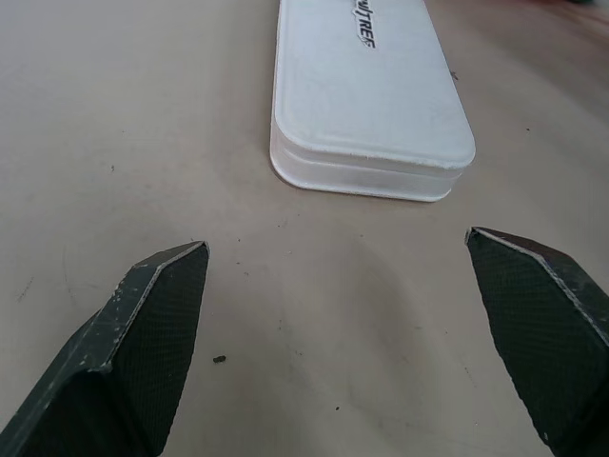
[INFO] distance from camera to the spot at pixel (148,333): 6.5 centimeters
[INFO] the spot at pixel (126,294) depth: 6.6 centimeters
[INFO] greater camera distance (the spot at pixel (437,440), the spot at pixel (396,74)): The spot at pixel (396,74)
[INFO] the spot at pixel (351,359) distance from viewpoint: 11.9 centimeters
